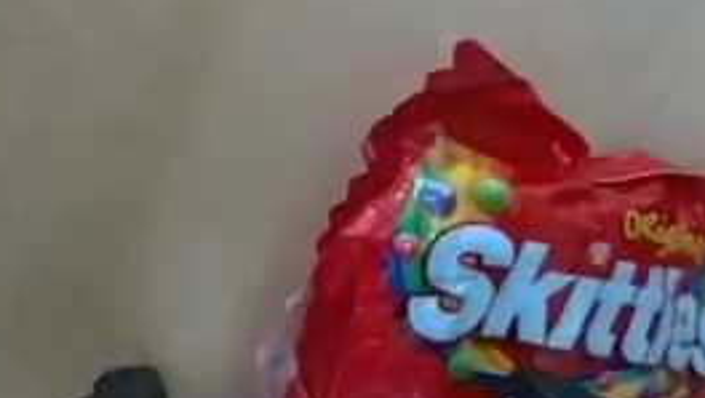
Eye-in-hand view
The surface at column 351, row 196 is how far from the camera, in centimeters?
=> I'd say 9.9 cm.
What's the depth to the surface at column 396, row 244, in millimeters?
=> Looks like 95 mm.
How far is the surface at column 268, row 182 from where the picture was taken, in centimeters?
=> The camera is 9.7 cm from the surface at column 268, row 182.
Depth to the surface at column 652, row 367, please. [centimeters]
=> 10.7 cm from the camera.
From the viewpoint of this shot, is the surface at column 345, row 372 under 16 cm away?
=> Yes.
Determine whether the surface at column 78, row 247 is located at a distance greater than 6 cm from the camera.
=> Yes.
